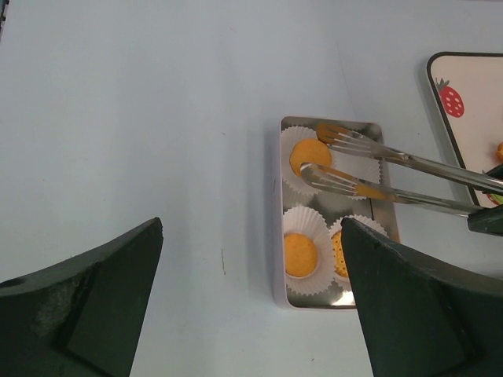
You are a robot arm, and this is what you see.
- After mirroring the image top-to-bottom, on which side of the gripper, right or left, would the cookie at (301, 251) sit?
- right
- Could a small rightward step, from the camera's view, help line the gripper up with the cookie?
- yes
